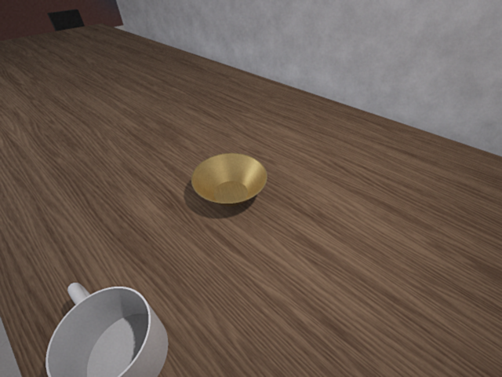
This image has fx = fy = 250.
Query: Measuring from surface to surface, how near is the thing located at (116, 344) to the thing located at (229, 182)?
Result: 13 cm
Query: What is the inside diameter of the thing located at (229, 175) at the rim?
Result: 10 cm
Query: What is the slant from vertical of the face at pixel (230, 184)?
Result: 88°
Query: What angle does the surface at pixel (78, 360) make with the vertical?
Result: 1°
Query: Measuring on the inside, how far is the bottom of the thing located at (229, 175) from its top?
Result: 3 cm
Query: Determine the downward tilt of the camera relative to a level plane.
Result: 44°
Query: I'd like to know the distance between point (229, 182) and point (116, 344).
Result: 24 cm
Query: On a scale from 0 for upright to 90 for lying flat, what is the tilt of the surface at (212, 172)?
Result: 37°
